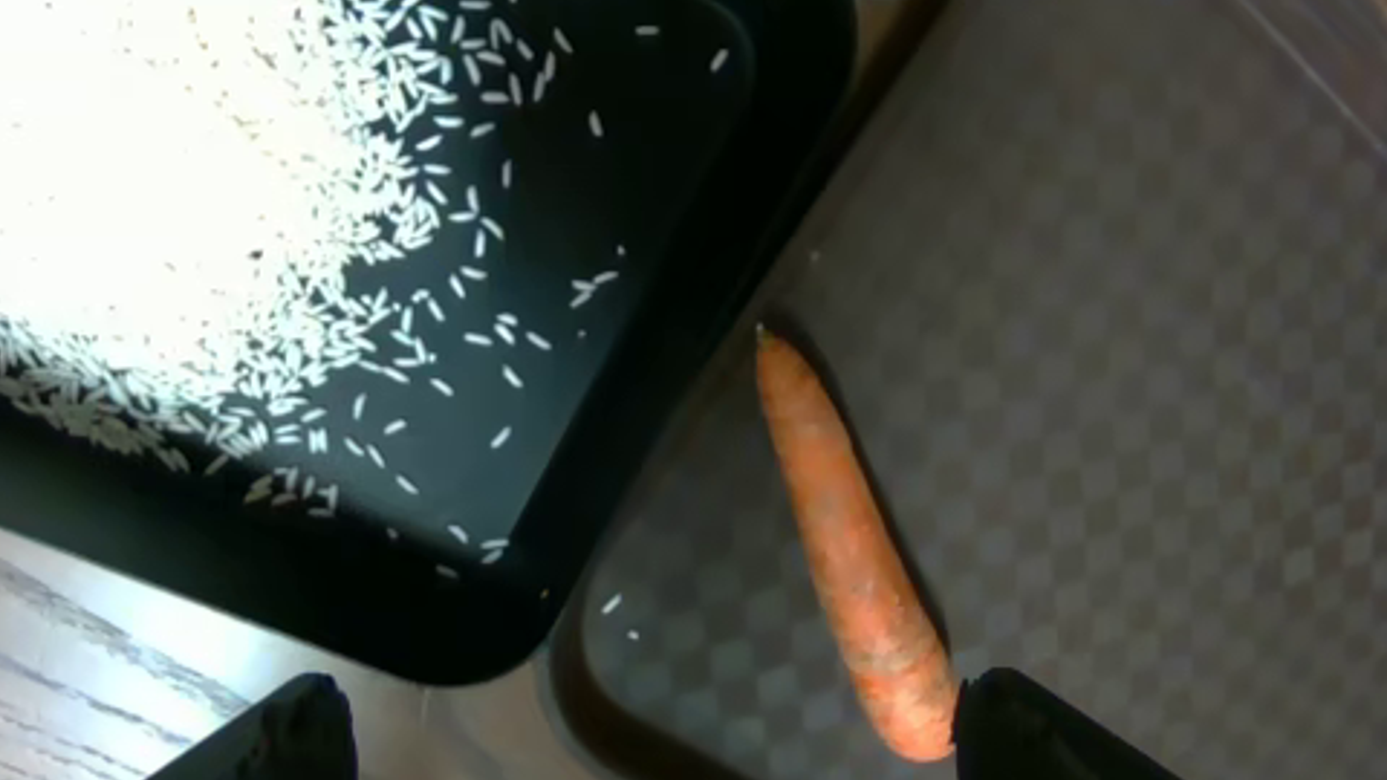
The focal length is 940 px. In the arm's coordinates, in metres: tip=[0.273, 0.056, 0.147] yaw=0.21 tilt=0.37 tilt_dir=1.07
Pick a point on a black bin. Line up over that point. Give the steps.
Black bin: pixel (671, 301)
Going straight down, the gripper lands at: (498, 416)
Gap right in the image ≈ 0.044 m
Gap up in the image ≈ 0.029 m
Image right, in the arm's axes = (cos(yaw), sin(yaw)) = (cos(0.21), sin(0.21)) = (0.978, 0.208)
Image up, in the arm's axes = (-sin(yaw), cos(yaw)) = (-0.208, 0.978)
Move = gap right × image right + gap up × image up = 0.044 × (0.978, 0.208) + 0.029 × (-0.208, 0.978) = (0.037, 0.038) m
Target = tip + move = (0.273, 0.056) + (0.037, 0.038) = (0.310, 0.094) m
Length of the move = √(0.037² + 0.038²) = 0.053 m
Lined up before moving (within 0.02 m)? 0.053 ≥ 0.02, so no
